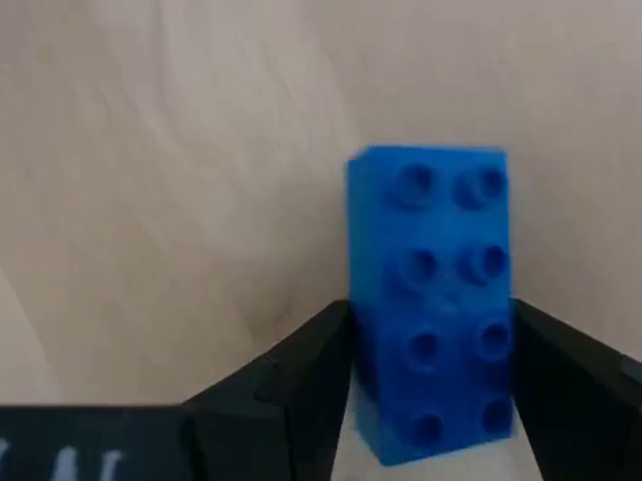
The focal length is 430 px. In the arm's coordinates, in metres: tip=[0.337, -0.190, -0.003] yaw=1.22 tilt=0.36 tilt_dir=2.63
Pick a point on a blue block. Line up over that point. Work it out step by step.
Blue block: pixel (430, 294)
Going straight down, the gripper lands at: (423, 316)
Error right in the image ≈ -0.003 m
Error up in the image ≈ 0.008 m
Image right, in the arm's axes = (cos(yaw), sin(yaw)) = (cos(1.22), sin(1.22)) = (0.344, 0.939)
Image up, in the arm's axes = (-sin(yaw), cos(yaw)) = (-0.939, 0.344)
Move = error right · image right + error up · image up = -0.003 · (0.344, 0.939) + 0.008 · (-0.939, 0.344) = (-0.009, 0.000) m
New position = tip + move = (0.337, -0.190) + (-0.009, 0.000) = (0.328, -0.190) m
Length of the move = √((-0.009)² + 0.000²) = 0.009 m
Lined up already (within 0.02 m)? 0.009 < 0.02, so yes
